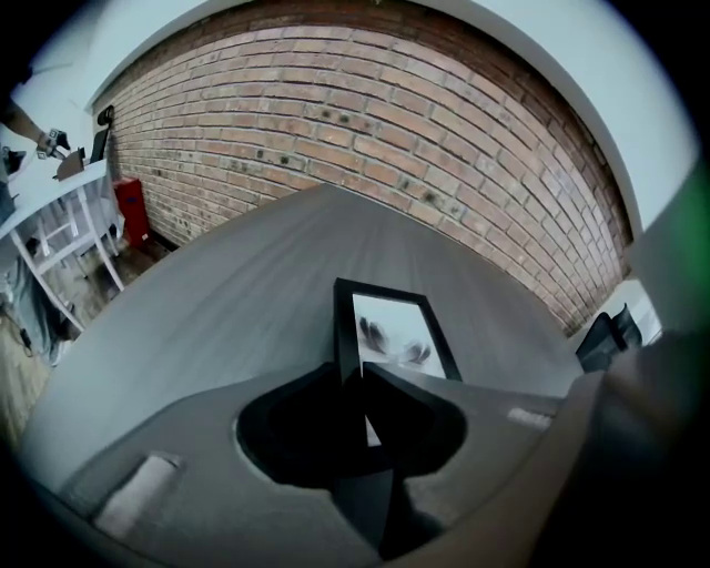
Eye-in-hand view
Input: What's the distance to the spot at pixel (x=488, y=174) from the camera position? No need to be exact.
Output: Roughly 15 in.
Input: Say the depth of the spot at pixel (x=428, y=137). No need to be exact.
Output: Roughly 15 in.
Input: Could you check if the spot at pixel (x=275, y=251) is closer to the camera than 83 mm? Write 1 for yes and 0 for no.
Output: 0
